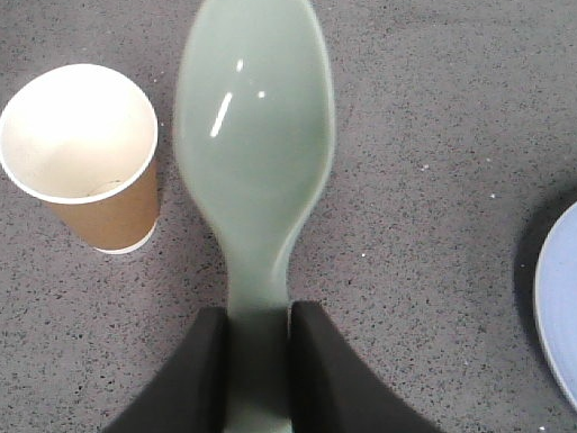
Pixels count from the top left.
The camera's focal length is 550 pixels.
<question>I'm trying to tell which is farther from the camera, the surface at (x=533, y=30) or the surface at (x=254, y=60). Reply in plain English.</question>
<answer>Comparing the surface at (x=254, y=60) and the surface at (x=533, y=30), the more distant object is the surface at (x=533, y=30).</answer>
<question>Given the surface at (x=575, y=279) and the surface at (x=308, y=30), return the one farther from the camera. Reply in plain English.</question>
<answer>Seen from the camera, of the surface at (x=575, y=279) and the surface at (x=308, y=30) the further one is the surface at (x=575, y=279).</answer>
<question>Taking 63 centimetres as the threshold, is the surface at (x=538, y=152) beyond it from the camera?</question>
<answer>Nope.</answer>
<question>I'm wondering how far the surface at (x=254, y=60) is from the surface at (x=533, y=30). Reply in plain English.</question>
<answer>The straight-line distance between the surface at (x=533, y=30) and the surface at (x=254, y=60) is 50.2 centimetres.</answer>
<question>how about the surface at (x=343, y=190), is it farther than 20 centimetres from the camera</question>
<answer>Yep.</answer>
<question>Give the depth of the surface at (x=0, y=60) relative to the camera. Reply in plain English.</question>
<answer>The depth of the surface at (x=0, y=60) is 46.9 centimetres.</answer>
